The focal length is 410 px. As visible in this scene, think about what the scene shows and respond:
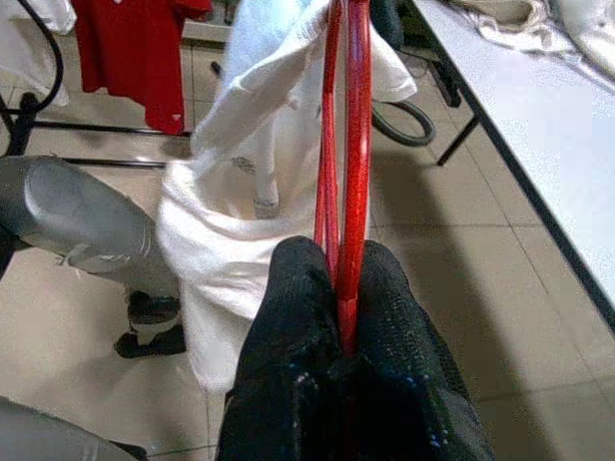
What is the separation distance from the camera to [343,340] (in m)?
0.066

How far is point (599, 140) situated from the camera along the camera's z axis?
0.532 m

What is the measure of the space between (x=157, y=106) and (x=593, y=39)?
3.048 ft

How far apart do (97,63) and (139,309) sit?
0.727 meters

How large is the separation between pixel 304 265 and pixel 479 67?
1.938ft

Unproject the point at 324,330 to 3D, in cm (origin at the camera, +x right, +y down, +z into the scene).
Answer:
(0.3, 1.5, 6.1)

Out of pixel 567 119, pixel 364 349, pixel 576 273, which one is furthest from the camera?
pixel 567 119

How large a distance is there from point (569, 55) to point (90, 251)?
75.7 centimetres

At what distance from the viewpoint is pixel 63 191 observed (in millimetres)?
398

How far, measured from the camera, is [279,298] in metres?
0.067

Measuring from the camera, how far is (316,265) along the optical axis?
0.074m

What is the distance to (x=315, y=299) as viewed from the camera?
0.214 feet

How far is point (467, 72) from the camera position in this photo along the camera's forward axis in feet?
1.770

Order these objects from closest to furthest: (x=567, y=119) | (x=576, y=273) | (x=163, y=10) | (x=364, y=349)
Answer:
1. (x=364, y=349)
2. (x=576, y=273)
3. (x=567, y=119)
4. (x=163, y=10)

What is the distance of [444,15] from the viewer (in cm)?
62.6

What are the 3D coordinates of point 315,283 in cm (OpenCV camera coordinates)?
(0.1, 0.9, 6.9)

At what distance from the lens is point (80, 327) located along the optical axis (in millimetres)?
897

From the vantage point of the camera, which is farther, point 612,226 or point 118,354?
point 118,354

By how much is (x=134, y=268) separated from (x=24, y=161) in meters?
0.183

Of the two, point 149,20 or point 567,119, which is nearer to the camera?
point 567,119

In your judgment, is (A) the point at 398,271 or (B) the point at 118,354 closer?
(A) the point at 398,271

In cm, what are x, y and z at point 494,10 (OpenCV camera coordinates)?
(30.0, -35.3, 63.6)

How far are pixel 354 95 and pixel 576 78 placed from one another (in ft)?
2.402
